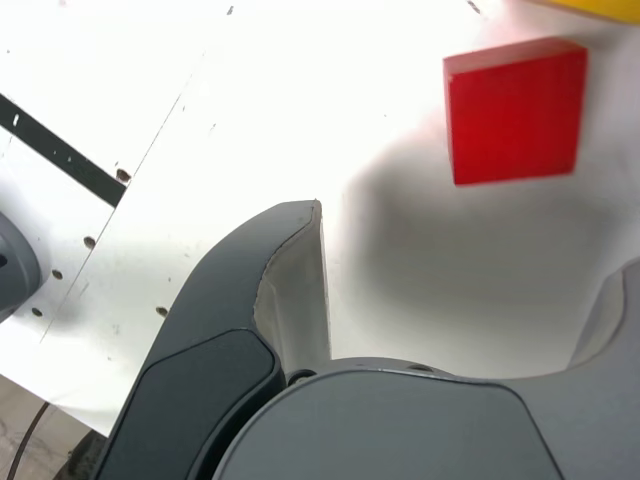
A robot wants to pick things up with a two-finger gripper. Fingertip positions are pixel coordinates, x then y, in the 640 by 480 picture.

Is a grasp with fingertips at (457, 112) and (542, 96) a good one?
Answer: No

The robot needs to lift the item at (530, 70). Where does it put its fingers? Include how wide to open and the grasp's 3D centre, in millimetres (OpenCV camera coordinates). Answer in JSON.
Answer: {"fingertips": [[417, 117], [590, 90]], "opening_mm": 63, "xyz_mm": [72, -53, 153]}

